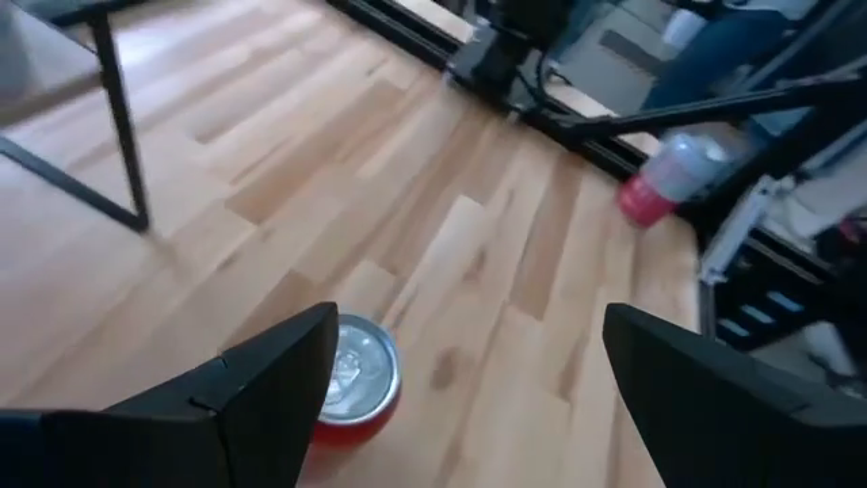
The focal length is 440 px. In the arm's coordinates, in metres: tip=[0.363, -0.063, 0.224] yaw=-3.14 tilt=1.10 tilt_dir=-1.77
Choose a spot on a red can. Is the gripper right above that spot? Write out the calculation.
Red can: pixel (359, 405)
Where the gripper would land: below the picture
Offset right in the picture ≈ -0.004 m
Offset up in the picture ≈ 0.019 m
Picture right, in the arm's axes = (cos(yaw), sin(yaw)) = (cos(-3.14), sin(-3.14)) = (-1.000, -0.002)
Picture up, in the arm's axes = (-sin(yaw), cos(yaw)) = (0.002, -1.000)
Move = offset right × picture right + offset up × picture up = -0.004 × (-1.000, -0.002) + 0.019 × (0.002, -1.000) = (0.004, -0.019) m
New position = tip + move = (0.363, -0.063) + (0.004, -0.019) = (0.367, -0.082) m
Distance to move = √(0.004² + (-0.019)²) = 0.019 m
Lined up (within 0.02 m)? 0.019 < 0.02, so yes
